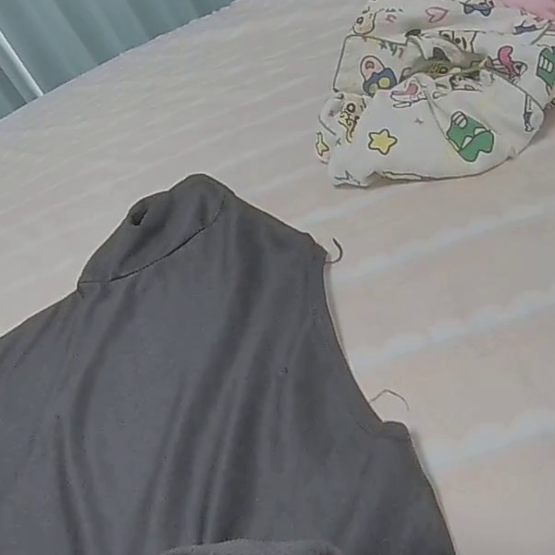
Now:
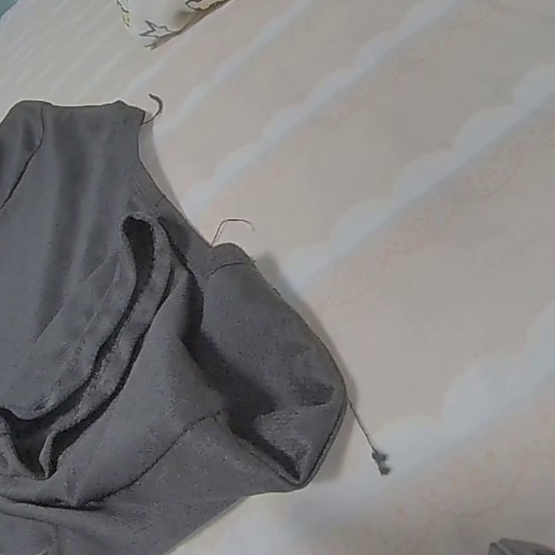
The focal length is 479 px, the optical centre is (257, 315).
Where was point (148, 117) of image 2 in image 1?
[329, 259]
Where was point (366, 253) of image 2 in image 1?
[484, 463]
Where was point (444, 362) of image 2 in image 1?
[515, 552]
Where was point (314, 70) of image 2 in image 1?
[477, 296]
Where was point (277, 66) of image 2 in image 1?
[448, 274]
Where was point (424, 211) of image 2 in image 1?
[529, 449]
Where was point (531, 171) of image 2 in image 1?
out of view
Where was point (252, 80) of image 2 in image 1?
[426, 276]
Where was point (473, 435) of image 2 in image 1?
out of view
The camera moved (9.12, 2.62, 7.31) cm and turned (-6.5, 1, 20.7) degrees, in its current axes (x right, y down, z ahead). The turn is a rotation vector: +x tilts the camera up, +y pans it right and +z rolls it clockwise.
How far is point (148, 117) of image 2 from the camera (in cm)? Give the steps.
Match in image 1: (329, 259)
Lens distortion: too large to triangulate
Depth by eye ≈ 29.2 cm
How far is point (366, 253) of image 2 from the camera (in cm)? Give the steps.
Match in image 1: (484, 463)
Lens distortion: too large to triangulate
Depth by eye ≈ 16.4 cm
